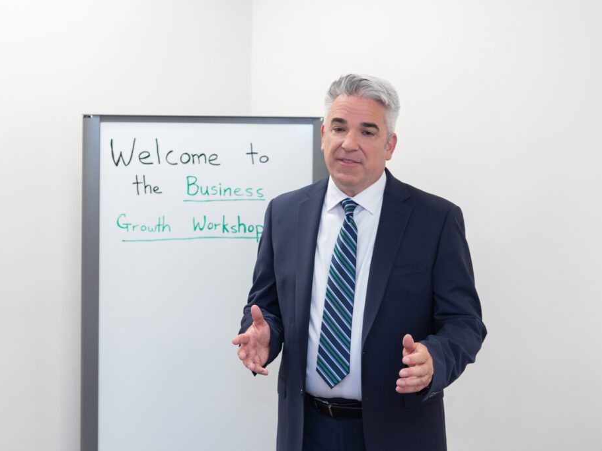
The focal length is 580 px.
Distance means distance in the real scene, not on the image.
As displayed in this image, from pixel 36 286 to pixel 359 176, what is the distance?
1309 millimetres

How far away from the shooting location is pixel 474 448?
200 cm

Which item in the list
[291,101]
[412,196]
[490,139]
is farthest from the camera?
[291,101]

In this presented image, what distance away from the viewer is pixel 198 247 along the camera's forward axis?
205cm

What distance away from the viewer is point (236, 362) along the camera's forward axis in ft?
7.02

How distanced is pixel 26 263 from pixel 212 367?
0.76 m

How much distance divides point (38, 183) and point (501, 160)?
5.26 feet

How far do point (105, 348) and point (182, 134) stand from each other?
79 cm

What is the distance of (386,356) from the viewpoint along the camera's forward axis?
140cm

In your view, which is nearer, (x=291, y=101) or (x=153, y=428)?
(x=153, y=428)

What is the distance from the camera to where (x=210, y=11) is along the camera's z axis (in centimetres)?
253

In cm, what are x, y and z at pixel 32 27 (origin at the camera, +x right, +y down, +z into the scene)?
(-95, -70, 204)

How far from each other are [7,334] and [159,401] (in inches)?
23.1

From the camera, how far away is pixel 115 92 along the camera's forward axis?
88.8 inches

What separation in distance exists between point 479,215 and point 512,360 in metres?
0.48

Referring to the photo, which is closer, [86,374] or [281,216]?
[281,216]

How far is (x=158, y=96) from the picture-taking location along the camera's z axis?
7.80 ft

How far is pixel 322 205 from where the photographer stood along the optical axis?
5.22 ft

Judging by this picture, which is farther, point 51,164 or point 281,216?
point 51,164

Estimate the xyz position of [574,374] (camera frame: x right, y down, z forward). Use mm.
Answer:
(811, 443, 1752)

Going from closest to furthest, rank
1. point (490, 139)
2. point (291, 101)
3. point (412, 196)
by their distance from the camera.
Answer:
point (412, 196) → point (490, 139) → point (291, 101)

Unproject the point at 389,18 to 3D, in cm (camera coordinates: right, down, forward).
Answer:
(33, -77, 218)

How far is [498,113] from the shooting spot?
6.21ft
